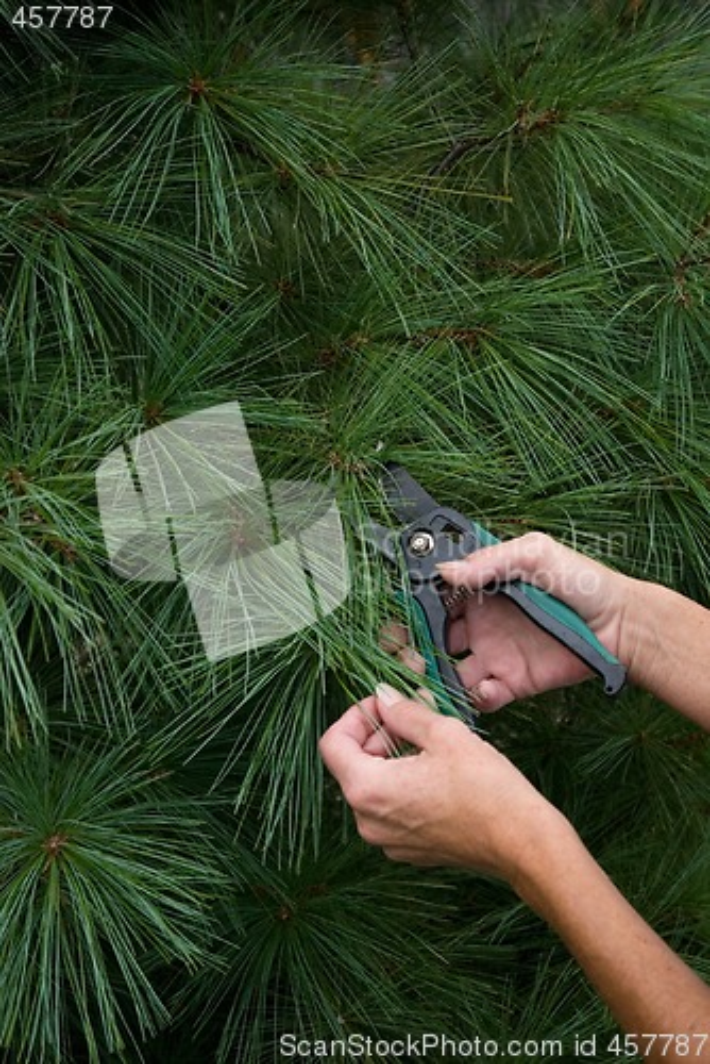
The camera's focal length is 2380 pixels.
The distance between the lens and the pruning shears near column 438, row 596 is 1.50 m.
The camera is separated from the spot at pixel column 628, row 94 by 1.69 m.
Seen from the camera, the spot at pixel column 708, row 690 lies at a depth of 1.55 m.
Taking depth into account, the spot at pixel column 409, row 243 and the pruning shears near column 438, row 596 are 0.29 m apart.
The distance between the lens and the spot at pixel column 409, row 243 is 1.66 m.
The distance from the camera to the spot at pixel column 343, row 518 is 1.50 m.
